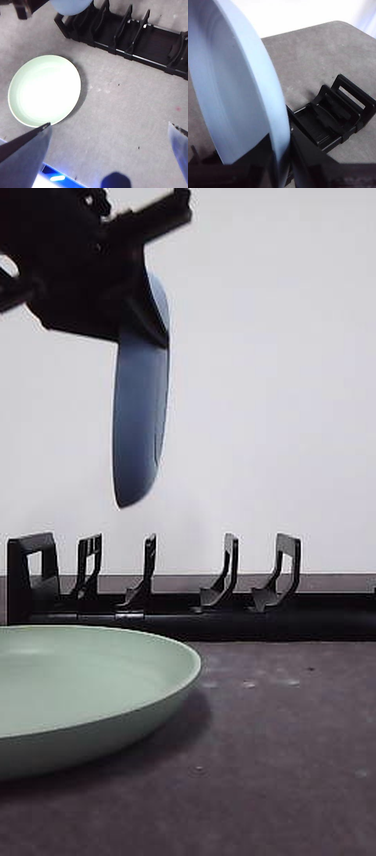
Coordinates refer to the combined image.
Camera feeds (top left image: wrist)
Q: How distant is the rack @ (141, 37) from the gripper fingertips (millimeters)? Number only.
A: 412
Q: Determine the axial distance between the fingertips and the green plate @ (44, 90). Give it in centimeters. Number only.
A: 34.6
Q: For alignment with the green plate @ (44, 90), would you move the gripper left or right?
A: left
